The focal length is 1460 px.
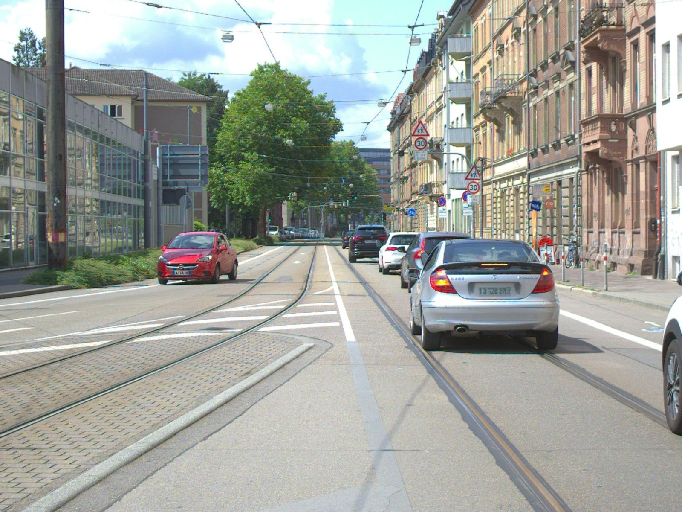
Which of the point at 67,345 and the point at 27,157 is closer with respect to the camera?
the point at 67,345

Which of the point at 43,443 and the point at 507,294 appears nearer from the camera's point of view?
the point at 43,443

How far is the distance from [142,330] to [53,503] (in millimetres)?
13958

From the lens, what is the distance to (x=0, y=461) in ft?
31.8

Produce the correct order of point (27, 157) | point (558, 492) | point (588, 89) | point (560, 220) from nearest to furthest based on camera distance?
point (558, 492) < point (27, 157) < point (588, 89) < point (560, 220)

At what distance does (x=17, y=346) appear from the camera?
19.5 meters

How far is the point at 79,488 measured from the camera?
29.0 ft

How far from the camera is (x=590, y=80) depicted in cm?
5370

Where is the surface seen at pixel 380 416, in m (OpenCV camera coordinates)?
(0.32, 1.32, 12.06)

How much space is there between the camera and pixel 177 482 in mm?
8903

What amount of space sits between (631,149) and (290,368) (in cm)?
3074

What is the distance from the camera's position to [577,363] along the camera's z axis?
55.2 ft

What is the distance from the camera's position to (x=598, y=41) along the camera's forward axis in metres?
47.0

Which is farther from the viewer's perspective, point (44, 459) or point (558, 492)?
point (44, 459)

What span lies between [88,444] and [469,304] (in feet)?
25.3

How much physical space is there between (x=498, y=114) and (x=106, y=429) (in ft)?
216

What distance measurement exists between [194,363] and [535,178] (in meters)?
52.2

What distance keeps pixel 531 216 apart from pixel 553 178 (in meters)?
8.83

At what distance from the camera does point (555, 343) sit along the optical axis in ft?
59.1

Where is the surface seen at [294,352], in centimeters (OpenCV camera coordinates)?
(-57, 117, 1789)

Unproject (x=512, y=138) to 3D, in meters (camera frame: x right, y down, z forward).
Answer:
(9.12, -6.20, 77.69)

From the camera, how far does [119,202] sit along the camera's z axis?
71478mm

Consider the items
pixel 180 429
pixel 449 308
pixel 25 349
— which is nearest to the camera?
pixel 180 429
